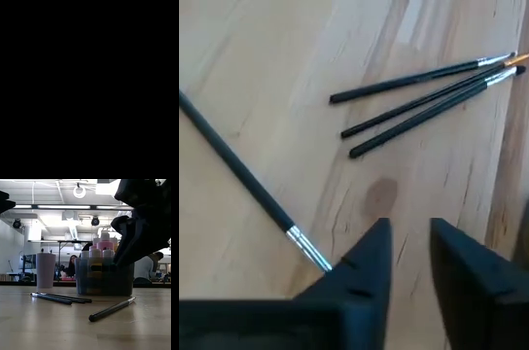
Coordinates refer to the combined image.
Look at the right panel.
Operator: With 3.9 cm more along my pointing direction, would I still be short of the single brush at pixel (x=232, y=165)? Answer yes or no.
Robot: Yes
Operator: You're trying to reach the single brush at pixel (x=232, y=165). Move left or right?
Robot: left
